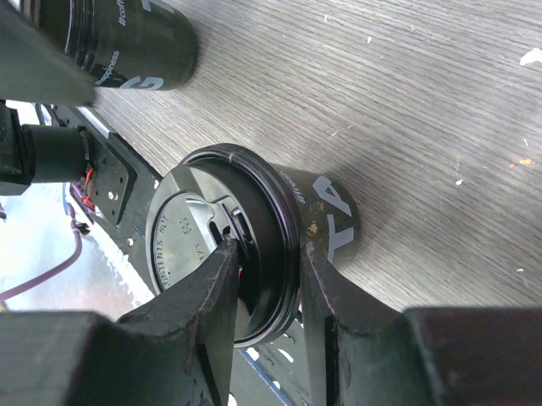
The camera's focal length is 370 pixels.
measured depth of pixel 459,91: 18.1 cm
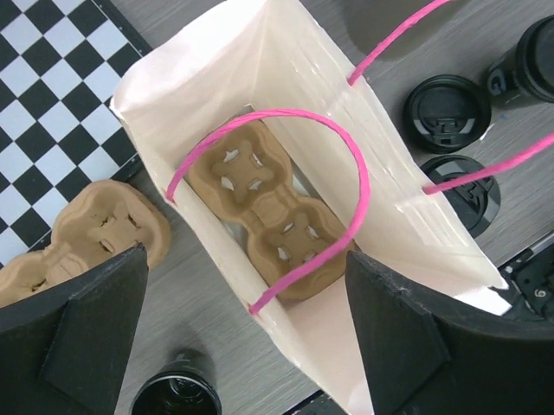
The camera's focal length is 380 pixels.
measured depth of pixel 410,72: 48.2 cm
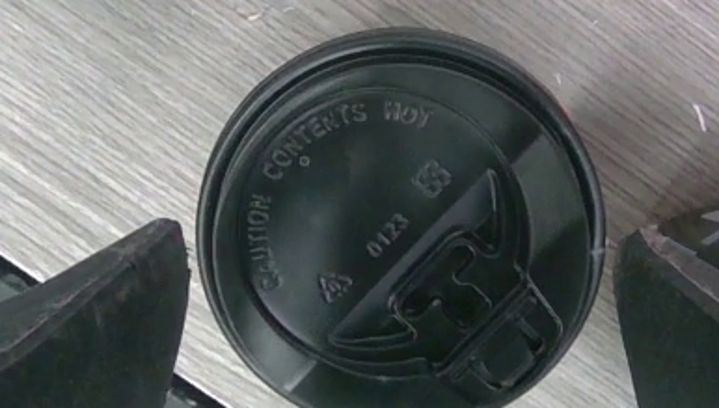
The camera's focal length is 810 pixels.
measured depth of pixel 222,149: 17.3 cm
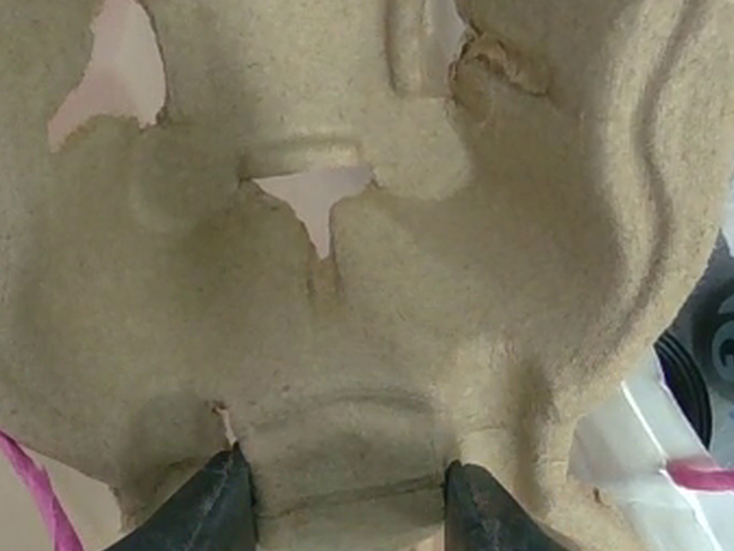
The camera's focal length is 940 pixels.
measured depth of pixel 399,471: 13.8 cm
